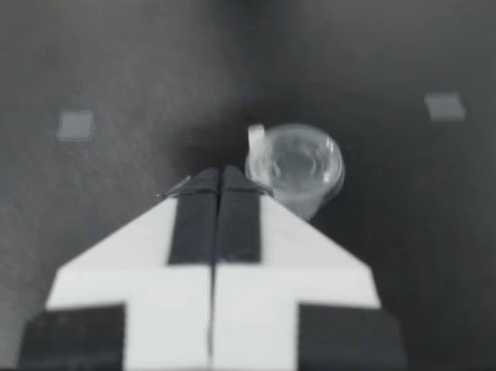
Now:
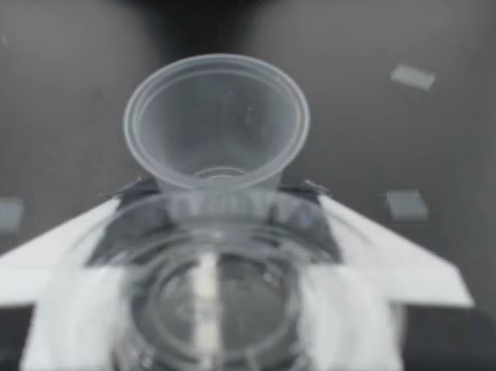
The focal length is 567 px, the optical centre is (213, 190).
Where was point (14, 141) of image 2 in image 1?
[75, 57]
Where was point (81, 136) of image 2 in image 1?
[136, 49]
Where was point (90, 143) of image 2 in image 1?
[144, 56]
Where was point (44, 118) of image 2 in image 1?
[99, 32]
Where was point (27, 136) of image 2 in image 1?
[86, 51]
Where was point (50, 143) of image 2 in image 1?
[108, 58]
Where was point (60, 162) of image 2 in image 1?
[120, 77]
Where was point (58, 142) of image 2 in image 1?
[115, 56]
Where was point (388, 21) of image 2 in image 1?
out of view
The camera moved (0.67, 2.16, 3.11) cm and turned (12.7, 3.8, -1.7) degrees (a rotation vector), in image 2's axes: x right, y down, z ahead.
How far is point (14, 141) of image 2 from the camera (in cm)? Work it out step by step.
Match in image 1: (75, 57)
Lens distortion: small
With the camera's turn undone = (75, 57) rotated by (-12.7, -3.8, 1.7) degrees = (41, 179)
Disparity in y = 179 - 141 = 38 px
Pixels from centre = 179 - 190 = -11 px
Depth = (focal length * move down - pixels from centre * move ahead) / disparity = (567 * 2.16 - (-11) * 3.11) / 38 = (1224.72 - (-34.21)) / 38 = 1258.93 / 38 = 33.1 cm
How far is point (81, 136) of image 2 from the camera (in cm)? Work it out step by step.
Match in image 1: (136, 49)
Lens distortion: small
With the camera's turn undone = (136, 49) rotated by (-12.7, -3.8, 1.7) degrees = (102, 174)
Disparity in y = 174 - 136 = 38 px
Pixels from centre = 174 - 190 = -16 px
Depth = (focal length * move down - pixels from centre * move ahead) / disparity = (567 * 2.16 - (-16) * 3.11) / 38 = (1224.72 - (-49.76)) / 38 = 1274.48 / 38 = 33.5 cm
